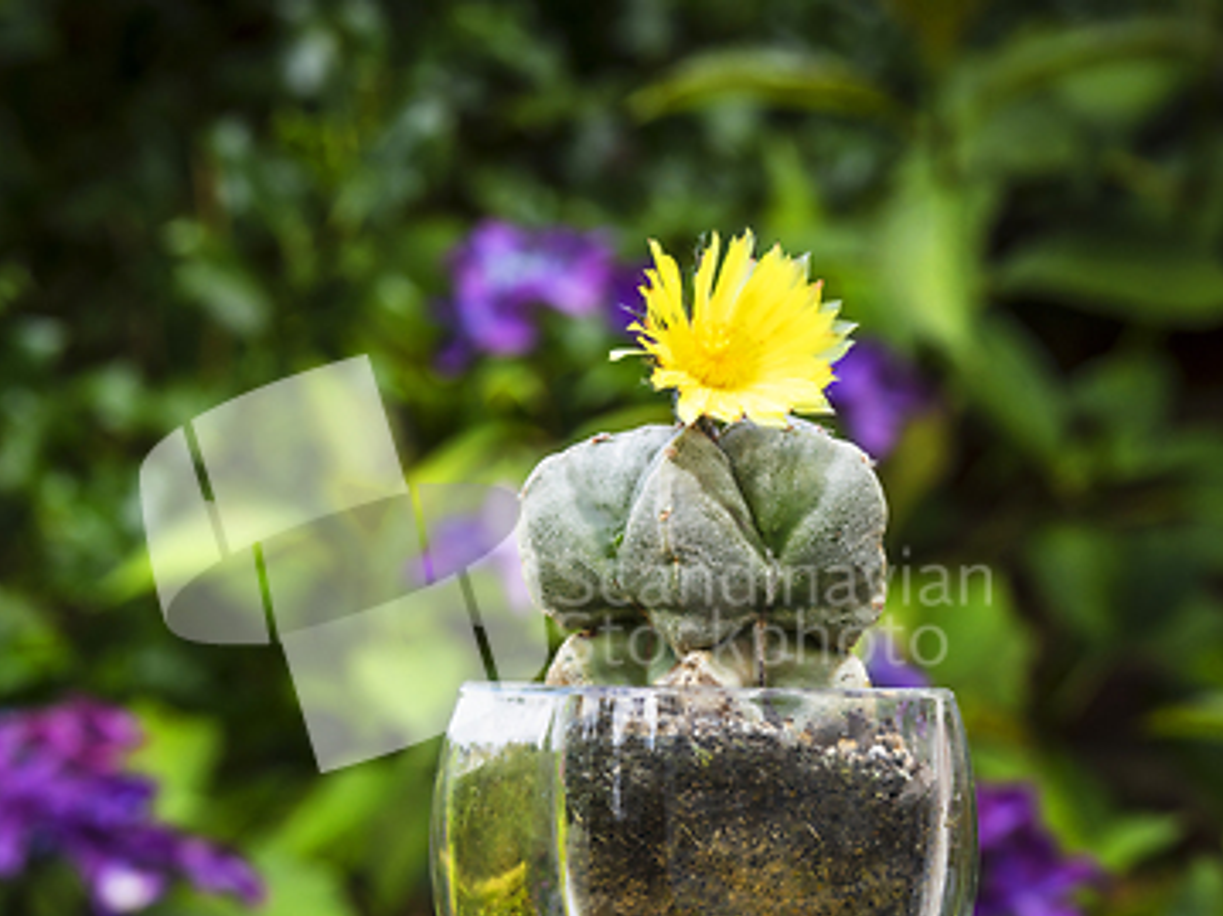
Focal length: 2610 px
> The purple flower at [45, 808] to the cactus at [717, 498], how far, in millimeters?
401mm
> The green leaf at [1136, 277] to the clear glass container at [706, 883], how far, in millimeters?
637mm
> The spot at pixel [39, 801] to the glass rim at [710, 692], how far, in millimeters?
402mm
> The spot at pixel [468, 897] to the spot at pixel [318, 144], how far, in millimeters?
635mm
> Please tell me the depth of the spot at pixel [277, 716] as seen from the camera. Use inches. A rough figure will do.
41in
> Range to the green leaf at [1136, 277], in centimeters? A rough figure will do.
101cm
